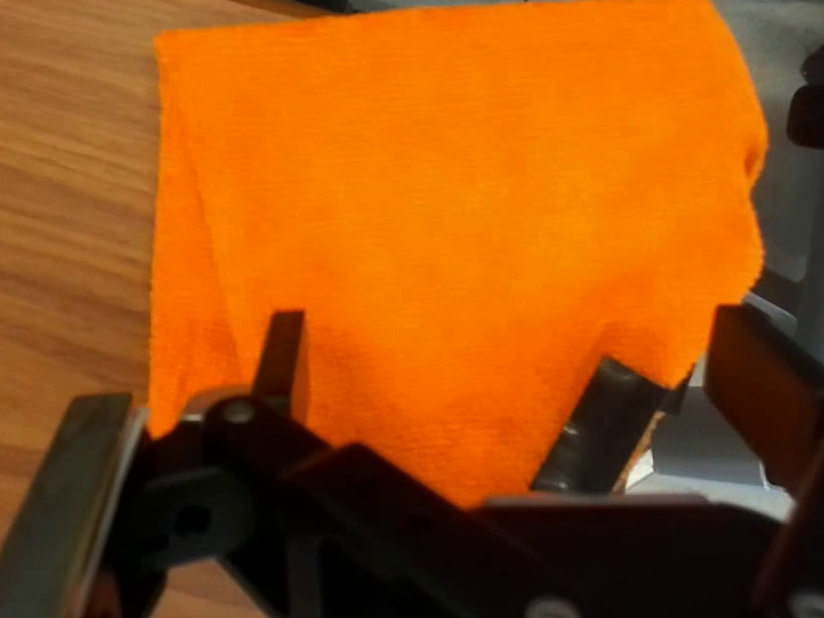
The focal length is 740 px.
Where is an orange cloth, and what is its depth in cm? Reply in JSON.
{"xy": [456, 175], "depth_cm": 20.5}
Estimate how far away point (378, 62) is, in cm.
20.4
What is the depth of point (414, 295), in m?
0.206
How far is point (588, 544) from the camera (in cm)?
8.9
